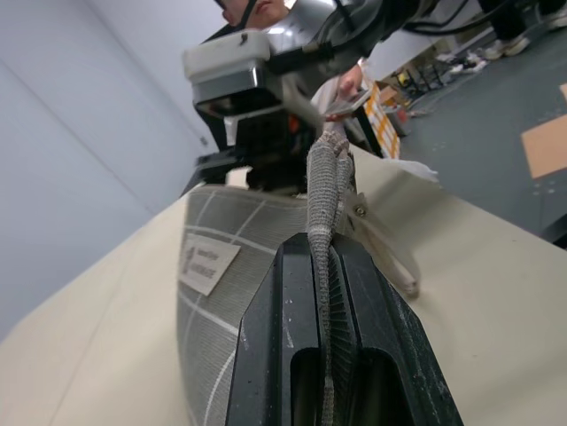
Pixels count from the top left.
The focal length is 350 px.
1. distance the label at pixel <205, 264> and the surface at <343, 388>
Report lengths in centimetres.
The distance from the label at pixel <205, 264> to the surface at <343, 388> is 12.4 centimetres.
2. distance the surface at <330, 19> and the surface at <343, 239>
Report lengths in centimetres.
The distance from the surface at <330, 19> to the surface at <343, 239> is 20.2 centimetres.
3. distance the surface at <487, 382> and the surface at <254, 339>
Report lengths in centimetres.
The distance from the surface at <487, 382> to the surface at <254, 339> is 11.4 centimetres.
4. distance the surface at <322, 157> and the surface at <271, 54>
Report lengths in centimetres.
The distance from the surface at <322, 157> to the surface at <271, 54> is 9.0 centimetres.
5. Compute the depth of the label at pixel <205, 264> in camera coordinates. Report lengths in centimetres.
In camera coordinates, the label at pixel <205, 264> has a depth of 17.6 centimetres.
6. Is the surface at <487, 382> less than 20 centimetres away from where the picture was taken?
yep
